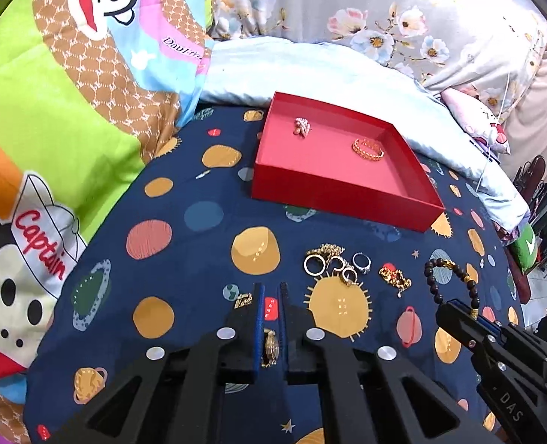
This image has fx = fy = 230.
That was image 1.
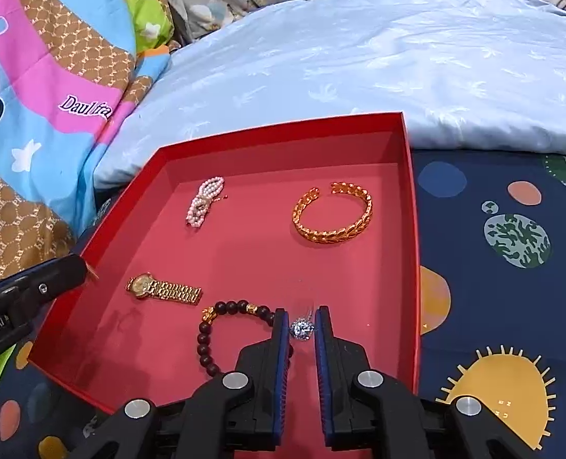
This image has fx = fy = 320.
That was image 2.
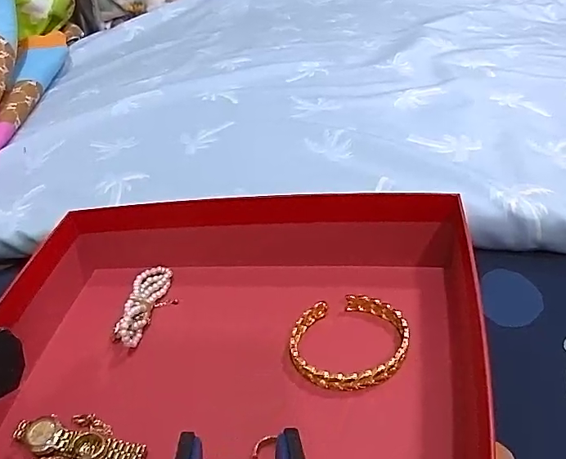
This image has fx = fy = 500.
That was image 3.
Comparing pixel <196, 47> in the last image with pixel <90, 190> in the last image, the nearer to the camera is pixel <90, 190> in the last image.
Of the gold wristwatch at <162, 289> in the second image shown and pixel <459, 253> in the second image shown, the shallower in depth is pixel <459, 253> in the second image shown.
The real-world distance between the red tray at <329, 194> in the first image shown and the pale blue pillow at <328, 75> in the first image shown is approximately 21.4 in.
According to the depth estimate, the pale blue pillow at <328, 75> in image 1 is 22.7 in from the camera.
